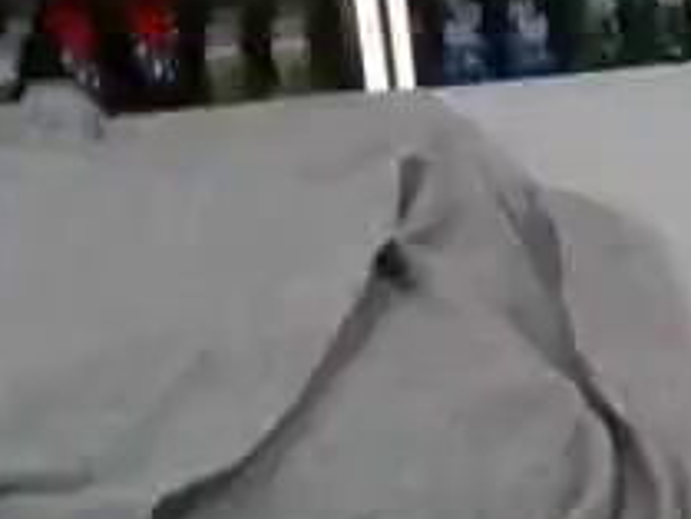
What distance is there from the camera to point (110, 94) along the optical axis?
1.26 metres

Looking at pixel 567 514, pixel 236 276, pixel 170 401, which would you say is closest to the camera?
pixel 567 514

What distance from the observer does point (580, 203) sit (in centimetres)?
35.7

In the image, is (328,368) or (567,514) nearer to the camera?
(567,514)

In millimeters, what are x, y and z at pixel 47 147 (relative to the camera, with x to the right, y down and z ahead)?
(-109, -41, 466)

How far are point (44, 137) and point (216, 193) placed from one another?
0.11 metres

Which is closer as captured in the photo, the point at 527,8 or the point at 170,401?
the point at 170,401

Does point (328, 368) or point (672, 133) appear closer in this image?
point (328, 368)

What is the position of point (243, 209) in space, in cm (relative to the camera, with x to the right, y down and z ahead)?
(-3.1, -1.5, 38.3)

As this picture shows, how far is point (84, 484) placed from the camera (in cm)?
26.6

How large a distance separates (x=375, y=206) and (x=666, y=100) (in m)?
0.17

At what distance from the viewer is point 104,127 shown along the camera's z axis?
1.602ft

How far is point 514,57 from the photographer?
1253mm

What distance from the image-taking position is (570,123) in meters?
0.45

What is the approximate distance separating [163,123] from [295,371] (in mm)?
228

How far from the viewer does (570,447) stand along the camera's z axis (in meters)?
0.25

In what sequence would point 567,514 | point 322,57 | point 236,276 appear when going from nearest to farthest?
point 567,514 → point 236,276 → point 322,57

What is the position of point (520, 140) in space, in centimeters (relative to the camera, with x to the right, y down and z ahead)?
(7.0, -4.7, 43.8)

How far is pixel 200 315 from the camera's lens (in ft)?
1.07

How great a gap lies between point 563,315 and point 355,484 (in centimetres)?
8.8

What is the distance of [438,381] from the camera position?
0.28 meters

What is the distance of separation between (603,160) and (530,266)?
0.330ft

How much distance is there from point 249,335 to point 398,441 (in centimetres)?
6.0
